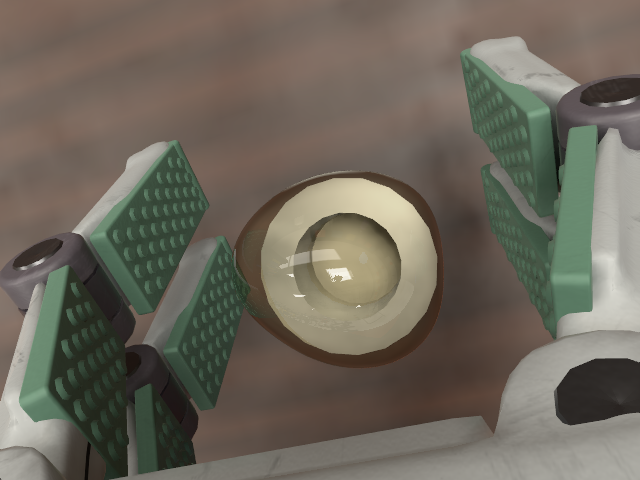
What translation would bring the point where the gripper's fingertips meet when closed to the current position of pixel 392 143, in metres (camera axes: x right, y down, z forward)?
(0.019, -0.025, 0.047)

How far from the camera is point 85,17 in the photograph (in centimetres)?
19.3

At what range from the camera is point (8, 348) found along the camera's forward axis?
209mm

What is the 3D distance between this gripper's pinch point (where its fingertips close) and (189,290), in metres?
0.042

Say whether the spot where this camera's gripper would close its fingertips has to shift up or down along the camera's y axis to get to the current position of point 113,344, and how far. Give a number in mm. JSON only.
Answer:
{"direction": "down", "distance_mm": 25}

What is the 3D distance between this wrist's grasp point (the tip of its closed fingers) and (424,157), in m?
0.058

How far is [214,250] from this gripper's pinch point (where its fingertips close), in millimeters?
38

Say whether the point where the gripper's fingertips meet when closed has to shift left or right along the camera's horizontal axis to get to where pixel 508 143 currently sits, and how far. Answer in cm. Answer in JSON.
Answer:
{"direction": "right", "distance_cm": 2.9}

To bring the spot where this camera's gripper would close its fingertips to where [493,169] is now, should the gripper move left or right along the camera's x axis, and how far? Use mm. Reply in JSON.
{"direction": "right", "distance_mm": 38}

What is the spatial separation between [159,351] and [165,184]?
3.8cm

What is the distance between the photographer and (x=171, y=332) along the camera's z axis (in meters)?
0.117

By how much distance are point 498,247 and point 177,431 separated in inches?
4.53

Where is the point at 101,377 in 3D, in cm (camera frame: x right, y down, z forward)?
(-3.3, 2.1, 8.0)

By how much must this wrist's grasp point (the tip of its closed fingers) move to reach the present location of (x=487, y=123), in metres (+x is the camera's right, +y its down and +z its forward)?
(0.030, -0.018, -0.017)

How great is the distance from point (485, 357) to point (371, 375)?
0.127ft

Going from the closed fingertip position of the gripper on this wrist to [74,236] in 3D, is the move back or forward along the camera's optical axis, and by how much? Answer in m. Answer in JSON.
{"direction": "back", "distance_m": 0.032}

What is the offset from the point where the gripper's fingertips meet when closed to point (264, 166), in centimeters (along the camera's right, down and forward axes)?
(-2.5, -1.9, 5.6)

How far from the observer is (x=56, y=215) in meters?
0.201

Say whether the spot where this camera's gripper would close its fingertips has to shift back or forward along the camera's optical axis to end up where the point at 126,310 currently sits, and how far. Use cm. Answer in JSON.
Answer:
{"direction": "back", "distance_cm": 2.5}

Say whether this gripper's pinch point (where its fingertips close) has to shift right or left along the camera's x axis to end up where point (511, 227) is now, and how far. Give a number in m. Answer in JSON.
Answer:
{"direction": "right", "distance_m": 0.037}
